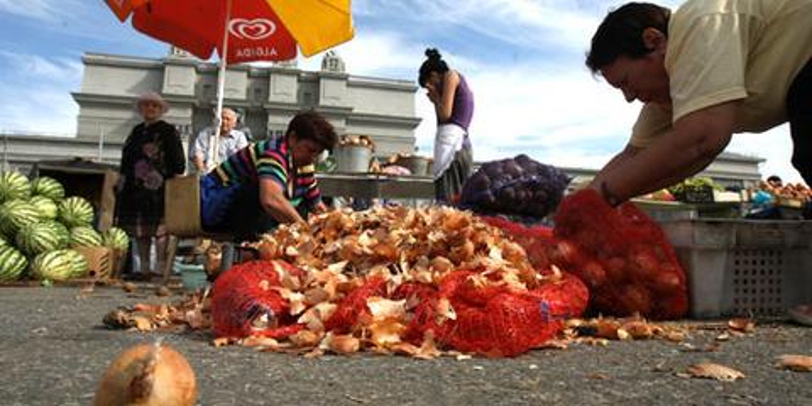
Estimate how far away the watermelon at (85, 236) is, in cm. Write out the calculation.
Edge pixels: (69, 236), (101, 236)
Physical size ≈ 30.6 cm
Size in pixels = 101 - 69 = 32 px
Focal length ≈ 630 px
Distance from the camera = focal length · physical size / size in pixels = 630 · 30.6 / 32 = 602.4 cm
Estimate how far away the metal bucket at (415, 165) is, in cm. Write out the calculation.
Edge pixels: (396, 162), (429, 167)
Physical size ≈ 36.8 cm
Size in pixels = √((429 - 396)² + (167 - 162)²) = 33 px
Distance from the camera = focal length · physical size / size in pixels = 630 · 36.8 / 33 = 702.5 cm
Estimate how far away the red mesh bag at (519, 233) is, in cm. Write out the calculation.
Edge pixels: (488, 216), (546, 268)
Physical size ≈ 37.0 cm
Size in pixels = √((546 - 488)² + (268 - 216)²) = 78 px
Distance from the camera = focal length · physical size / size in pixels = 630 · 37.0 / 78 = 298.8 cm
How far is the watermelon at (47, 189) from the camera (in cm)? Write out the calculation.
Edge pixels: (30, 183), (65, 193)
Physical size ≈ 37.4 cm
Size in pixels = √((65 - 30)² + (193 - 183)²) = 36 px
Distance from the camera = focal length · physical size / size in pixels = 630 · 37.4 / 36 = 654.5 cm
